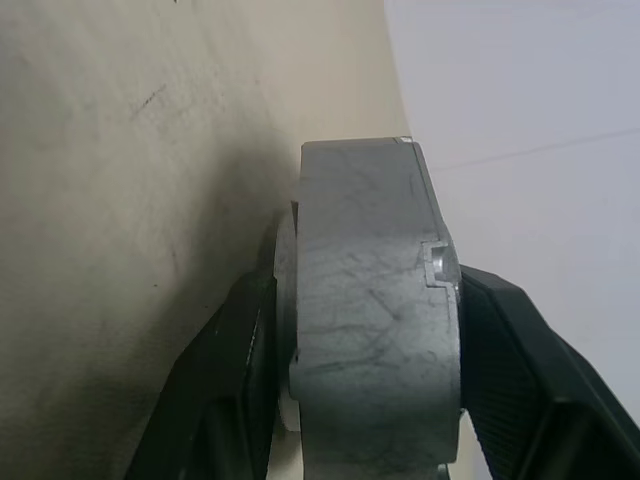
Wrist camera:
For my depth test, please say which of the spot at pixel (24, 451) and the spot at pixel (159, 160) is the farther object.
(A) the spot at pixel (159, 160) (B) the spot at pixel (24, 451)
A
For my depth test, please say which of the spot at pixel (196, 134) and the spot at pixel (433, 416) is the farther object.
(A) the spot at pixel (433, 416) (B) the spot at pixel (196, 134)
B
Tell me the distance between the camera and the casing located at (370, 310).
(A) 7 centimetres (B) 14 centimetres (C) 2 centimetres (D) 4 centimetres
A
Estimate the camera's range to the spot at pixel (457, 279).
(A) 7 centimetres (B) 4 centimetres
A
What's the camera depth reading for the spot at pixel (226, 309)?
(A) 7 centimetres (B) 5 centimetres
A
Report the depth value at the spot at pixel (432, 460).
(A) 11 centimetres (B) 7 centimetres
B
Can you estimate how far the spot at pixel (457, 279) is from the casing located at (370, 310)?
(A) 3 centimetres (B) 2 centimetres
B
Any idea how far the spot at pixel (159, 160) is from the spot at pixel (432, 460)?
(A) 8 centimetres (B) 16 centimetres
A
